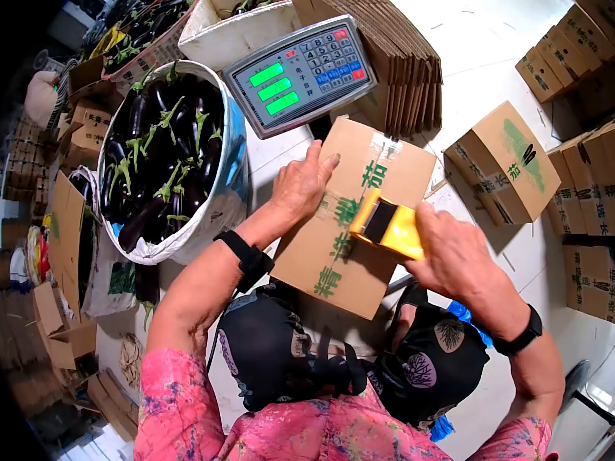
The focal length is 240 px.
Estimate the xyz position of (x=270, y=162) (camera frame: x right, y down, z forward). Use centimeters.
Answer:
(-11.6, -20.8, 70.6)

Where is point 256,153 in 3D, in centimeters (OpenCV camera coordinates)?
(-16.5, -24.2, 70.8)

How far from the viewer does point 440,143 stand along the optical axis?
608mm

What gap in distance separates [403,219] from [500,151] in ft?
1.347

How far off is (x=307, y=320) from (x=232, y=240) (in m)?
0.468

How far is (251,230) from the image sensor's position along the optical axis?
0.305 metres

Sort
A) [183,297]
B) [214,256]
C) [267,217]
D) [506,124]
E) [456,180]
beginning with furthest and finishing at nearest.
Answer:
[456,180] > [506,124] > [267,217] > [214,256] > [183,297]

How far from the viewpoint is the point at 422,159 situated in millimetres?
338

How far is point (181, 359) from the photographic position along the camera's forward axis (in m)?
0.194

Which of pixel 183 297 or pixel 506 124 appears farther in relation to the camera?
pixel 506 124

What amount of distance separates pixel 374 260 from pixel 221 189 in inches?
13.51

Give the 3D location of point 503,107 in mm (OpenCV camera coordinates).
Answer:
(500, -338, 397)

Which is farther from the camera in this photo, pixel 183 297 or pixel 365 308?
pixel 365 308

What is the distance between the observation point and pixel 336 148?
0.365 m

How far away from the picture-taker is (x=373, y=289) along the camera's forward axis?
1.134 ft

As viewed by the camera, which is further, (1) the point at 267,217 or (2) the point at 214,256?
(1) the point at 267,217

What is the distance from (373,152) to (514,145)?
16.79 inches

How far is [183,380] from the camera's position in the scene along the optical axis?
17.5 cm

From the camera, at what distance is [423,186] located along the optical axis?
1.103 ft

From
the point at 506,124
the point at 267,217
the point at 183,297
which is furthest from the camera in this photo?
the point at 506,124

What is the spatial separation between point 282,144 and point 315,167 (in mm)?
394

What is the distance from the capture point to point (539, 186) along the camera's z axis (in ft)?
1.244

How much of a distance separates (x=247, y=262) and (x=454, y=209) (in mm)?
600
